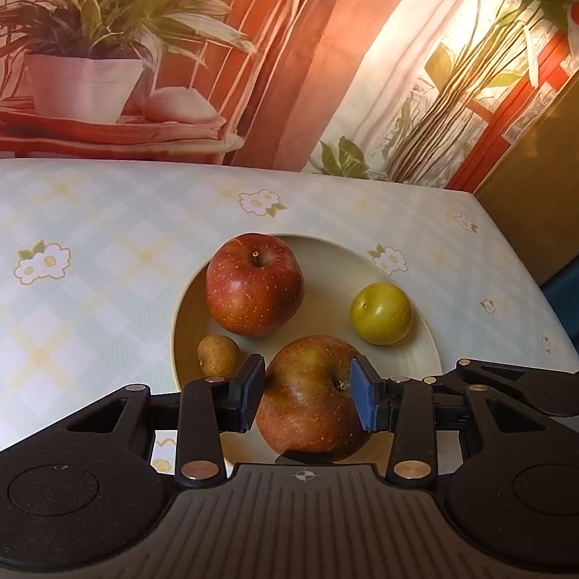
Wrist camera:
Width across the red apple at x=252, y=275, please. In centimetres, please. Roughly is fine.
6
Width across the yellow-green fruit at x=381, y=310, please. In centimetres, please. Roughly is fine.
5
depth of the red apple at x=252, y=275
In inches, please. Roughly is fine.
8
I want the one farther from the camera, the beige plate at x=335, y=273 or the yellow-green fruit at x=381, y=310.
beige plate
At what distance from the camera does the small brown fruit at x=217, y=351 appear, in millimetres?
203
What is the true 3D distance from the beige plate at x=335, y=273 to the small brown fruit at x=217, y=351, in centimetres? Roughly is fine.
13
